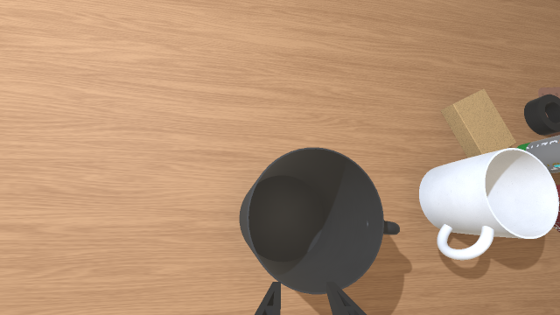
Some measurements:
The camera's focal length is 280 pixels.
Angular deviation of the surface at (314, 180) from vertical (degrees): 1°
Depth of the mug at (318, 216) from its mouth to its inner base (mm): 114 mm
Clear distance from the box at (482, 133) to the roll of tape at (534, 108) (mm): 64 mm
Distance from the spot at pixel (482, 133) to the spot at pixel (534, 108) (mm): 112 mm
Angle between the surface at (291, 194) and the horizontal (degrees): 0°
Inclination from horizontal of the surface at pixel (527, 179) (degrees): 90°
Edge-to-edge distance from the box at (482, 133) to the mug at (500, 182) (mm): 19 mm
